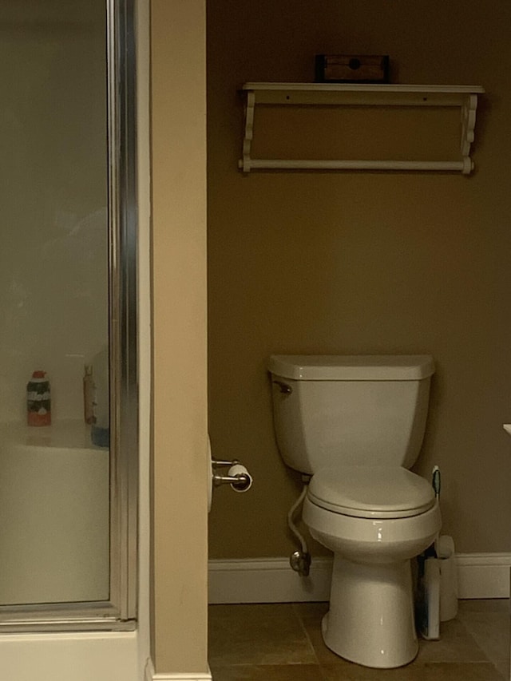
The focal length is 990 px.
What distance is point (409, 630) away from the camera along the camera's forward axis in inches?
107

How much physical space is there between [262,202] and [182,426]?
1.18 meters

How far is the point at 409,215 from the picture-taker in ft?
10.1

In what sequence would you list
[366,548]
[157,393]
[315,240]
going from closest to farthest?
1. [157,393]
2. [366,548]
3. [315,240]

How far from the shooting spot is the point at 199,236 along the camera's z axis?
6.55 feet

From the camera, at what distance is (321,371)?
288cm

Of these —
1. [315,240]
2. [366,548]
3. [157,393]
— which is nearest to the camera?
[157,393]

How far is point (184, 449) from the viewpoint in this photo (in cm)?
203

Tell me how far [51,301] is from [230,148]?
3.07 feet

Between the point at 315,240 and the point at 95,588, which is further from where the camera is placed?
the point at 315,240

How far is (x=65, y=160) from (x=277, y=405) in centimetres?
107

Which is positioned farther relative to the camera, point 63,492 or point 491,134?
point 491,134

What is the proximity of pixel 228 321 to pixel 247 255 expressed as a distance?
0.21m

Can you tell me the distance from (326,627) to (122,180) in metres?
1.46

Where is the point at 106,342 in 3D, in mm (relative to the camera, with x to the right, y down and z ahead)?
(-339, 4, 2250)

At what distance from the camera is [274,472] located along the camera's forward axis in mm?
3113

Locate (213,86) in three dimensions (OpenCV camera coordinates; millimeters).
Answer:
(-126, -763, 2969)

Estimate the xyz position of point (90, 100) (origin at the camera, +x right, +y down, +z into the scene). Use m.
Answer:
(-0.37, -0.54, 2.22)

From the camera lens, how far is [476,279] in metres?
3.11

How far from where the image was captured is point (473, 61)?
3051 millimetres

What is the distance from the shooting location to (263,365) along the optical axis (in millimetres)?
3070

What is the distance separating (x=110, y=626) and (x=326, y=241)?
54.2 inches
